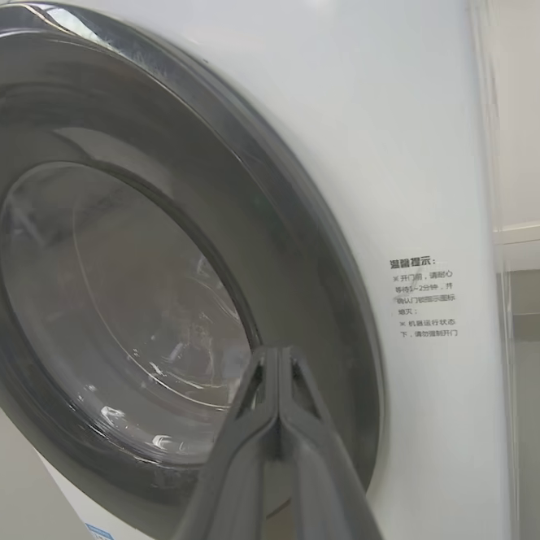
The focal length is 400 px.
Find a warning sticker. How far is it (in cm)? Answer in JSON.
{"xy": [423, 287], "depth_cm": 20.8}
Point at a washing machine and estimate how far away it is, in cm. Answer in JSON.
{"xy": [185, 169], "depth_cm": 22.1}
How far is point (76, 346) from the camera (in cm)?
45.3
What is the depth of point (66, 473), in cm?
47.6
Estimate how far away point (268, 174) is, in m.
0.19
